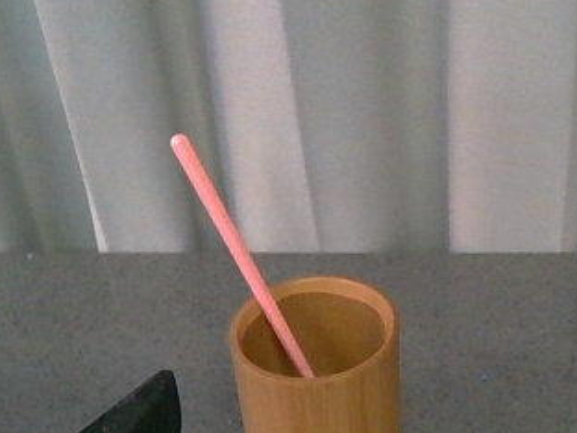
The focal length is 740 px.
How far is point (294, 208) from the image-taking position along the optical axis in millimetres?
638

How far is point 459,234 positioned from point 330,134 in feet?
0.476

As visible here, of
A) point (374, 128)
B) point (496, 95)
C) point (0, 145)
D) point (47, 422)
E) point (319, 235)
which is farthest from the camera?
point (0, 145)

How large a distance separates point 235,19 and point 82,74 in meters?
0.130

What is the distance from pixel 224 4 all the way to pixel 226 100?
80mm

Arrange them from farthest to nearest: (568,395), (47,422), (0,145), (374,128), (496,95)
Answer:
(0,145)
(374,128)
(496,95)
(47,422)
(568,395)

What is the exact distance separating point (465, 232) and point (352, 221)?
9.9 cm

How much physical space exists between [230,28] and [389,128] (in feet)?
0.488

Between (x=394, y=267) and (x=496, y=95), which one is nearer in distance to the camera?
(x=496, y=95)

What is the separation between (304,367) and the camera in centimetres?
38.7

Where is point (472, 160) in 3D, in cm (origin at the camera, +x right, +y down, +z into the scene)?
(15.1, -4.7, 59.3)

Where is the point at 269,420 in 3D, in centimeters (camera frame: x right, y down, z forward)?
(-0.8, 9.4, 34.3)

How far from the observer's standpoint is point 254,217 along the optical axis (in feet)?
2.158

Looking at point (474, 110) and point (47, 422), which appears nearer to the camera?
point (47, 422)

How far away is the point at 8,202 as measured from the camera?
716 mm

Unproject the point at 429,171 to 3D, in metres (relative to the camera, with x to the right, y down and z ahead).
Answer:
(0.124, -0.040, 0.635)

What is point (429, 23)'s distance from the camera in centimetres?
56.9

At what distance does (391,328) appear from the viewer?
0.345 m

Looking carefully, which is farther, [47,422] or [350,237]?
[350,237]

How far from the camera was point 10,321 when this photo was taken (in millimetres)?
608

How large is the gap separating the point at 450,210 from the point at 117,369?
0.965 ft

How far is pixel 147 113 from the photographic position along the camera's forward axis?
621 millimetres

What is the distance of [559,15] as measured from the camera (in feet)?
1.706
